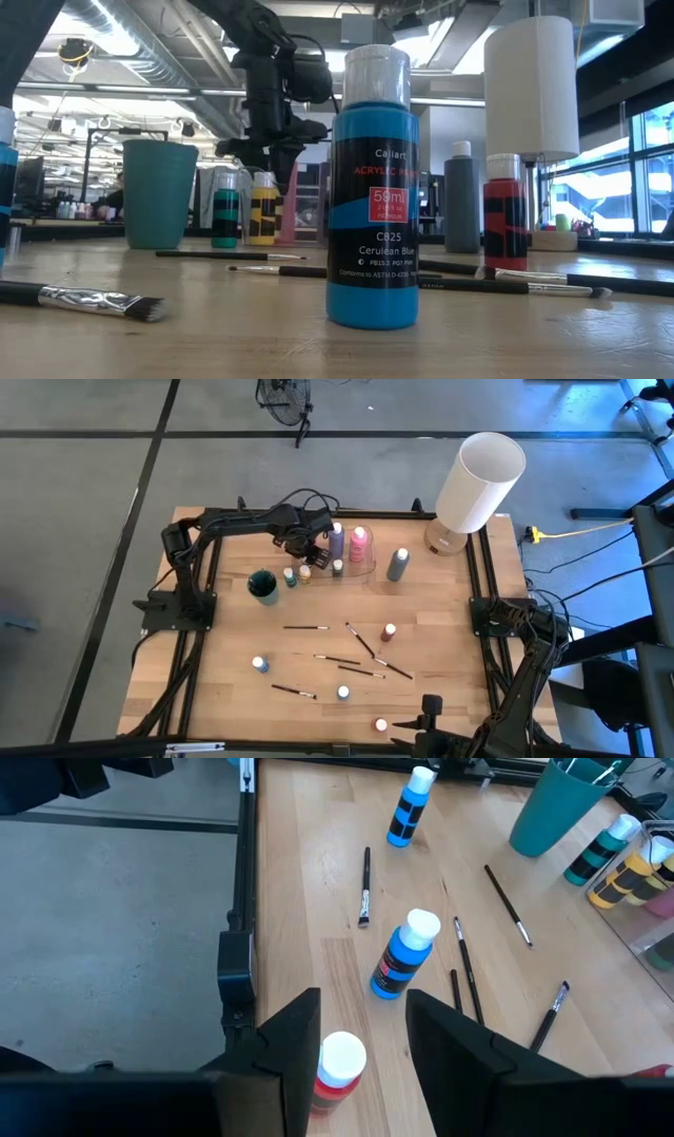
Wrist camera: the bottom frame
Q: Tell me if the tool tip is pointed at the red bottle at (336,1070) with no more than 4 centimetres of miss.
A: No.
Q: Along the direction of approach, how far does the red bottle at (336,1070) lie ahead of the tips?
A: 53 millimetres.
